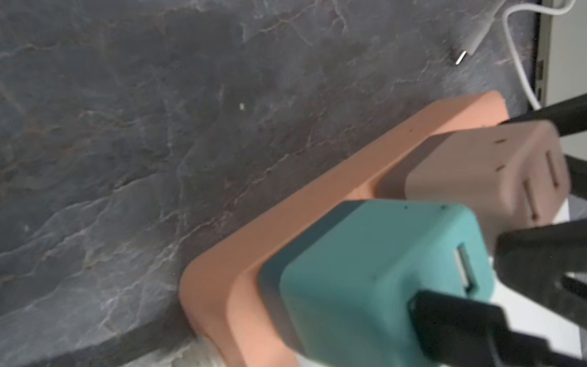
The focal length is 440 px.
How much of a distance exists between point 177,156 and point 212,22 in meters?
0.042

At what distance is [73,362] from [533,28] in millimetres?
300

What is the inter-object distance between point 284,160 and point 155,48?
2.27 inches

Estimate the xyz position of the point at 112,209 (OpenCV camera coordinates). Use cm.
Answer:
(-5.0, 0.7, 12.8)

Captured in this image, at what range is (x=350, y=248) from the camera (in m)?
0.104

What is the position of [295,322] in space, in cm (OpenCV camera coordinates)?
(0.1, 3.1, 10.8)

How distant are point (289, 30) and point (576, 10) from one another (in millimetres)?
246

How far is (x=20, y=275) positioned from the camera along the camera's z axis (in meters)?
0.116

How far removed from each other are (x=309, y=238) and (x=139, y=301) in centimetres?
5.6

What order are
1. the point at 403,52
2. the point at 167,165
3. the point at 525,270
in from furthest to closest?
the point at 403,52 → the point at 167,165 → the point at 525,270

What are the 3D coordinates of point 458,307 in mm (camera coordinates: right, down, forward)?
(31, 22, 85)

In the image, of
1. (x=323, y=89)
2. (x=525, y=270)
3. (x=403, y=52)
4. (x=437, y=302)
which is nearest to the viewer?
(x=437, y=302)

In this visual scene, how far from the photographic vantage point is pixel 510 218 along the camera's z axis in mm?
115

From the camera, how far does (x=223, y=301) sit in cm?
11.3

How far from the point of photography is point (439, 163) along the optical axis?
13.1cm

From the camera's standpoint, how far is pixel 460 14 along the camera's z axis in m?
0.228

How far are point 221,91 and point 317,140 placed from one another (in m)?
0.045

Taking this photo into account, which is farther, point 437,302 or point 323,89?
point 323,89

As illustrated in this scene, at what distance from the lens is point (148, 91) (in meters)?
0.131

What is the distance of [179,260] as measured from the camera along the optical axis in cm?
14.2

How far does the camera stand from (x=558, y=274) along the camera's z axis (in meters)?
0.112

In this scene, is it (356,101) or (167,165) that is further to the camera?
(356,101)
